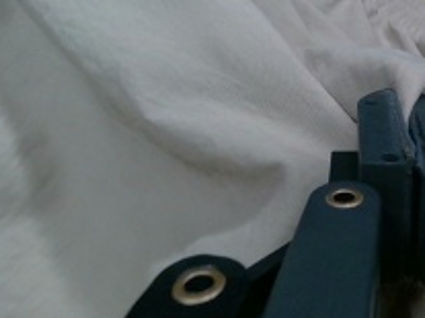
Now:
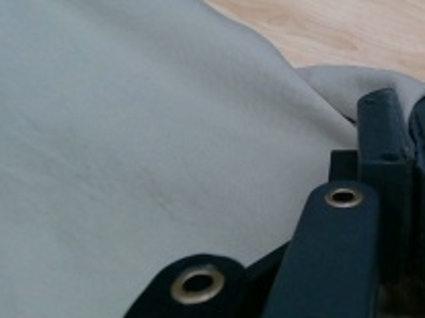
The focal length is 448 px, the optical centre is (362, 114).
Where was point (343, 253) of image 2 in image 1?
on the gripper
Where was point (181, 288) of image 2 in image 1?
on the gripper
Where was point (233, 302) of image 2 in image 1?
on the gripper
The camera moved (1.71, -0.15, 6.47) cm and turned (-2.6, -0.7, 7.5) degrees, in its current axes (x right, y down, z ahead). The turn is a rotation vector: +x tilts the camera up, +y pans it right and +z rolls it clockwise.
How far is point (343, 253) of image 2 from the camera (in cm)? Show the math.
In image 1: it moves with the camera, so can't triangulate
Depth by eye ≈ 6.0 cm
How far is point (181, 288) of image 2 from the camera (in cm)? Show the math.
In image 1: it moves with the camera, so can't triangulate
Depth by eye ≈ 5.6 cm
